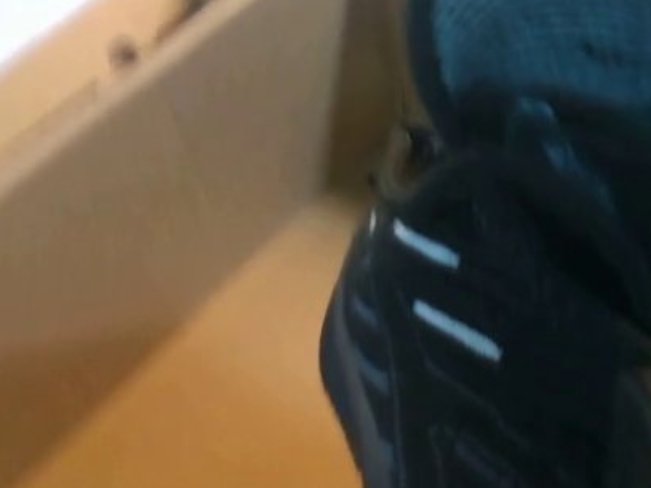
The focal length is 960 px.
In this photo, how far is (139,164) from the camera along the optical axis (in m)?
0.414

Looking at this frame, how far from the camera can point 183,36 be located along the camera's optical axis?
412 mm

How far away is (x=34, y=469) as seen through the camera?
447 millimetres

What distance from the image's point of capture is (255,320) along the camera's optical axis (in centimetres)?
47.6

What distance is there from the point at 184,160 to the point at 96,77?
6.86 inches

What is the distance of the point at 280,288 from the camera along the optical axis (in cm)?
48.5

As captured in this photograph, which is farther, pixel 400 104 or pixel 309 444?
pixel 400 104

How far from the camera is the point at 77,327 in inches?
16.93

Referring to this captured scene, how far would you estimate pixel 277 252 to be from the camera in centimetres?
50.2

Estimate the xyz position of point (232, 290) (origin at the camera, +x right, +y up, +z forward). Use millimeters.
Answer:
(-47, -24, 492)

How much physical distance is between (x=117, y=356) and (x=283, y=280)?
89 millimetres

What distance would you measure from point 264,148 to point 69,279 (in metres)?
0.115

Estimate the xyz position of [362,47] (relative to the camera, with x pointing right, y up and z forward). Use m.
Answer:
(0.019, 0.101, 0.493)

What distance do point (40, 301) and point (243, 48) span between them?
141 mm

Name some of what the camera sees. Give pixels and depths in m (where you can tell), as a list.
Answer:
- box wall (115, 216): 0.418 m
- shoe (530, 312)

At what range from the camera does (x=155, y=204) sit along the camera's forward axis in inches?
17.03
